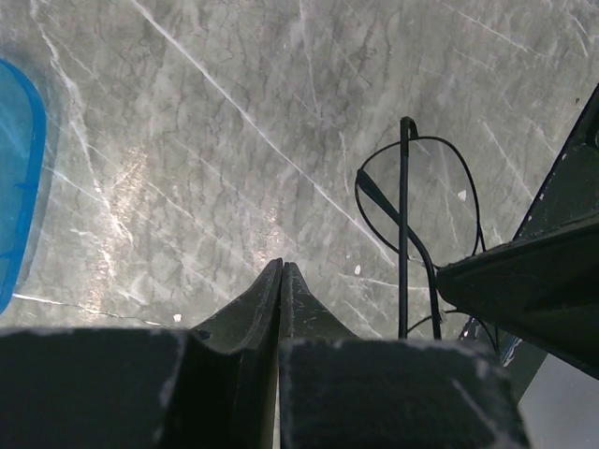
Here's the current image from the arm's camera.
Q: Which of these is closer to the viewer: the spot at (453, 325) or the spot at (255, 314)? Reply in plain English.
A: It looks like the spot at (255, 314) is nearer.
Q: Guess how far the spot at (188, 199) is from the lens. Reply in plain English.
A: Estimated at 24.4 cm.
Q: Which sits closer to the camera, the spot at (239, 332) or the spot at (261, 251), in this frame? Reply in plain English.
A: It's the spot at (239, 332).
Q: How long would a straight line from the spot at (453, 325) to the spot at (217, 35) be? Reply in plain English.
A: Somewhere around 31.0 cm.
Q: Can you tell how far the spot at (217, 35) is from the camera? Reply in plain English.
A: About 21.9 cm from the camera.
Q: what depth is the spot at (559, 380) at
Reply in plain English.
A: Somewhere near 40.6 cm.
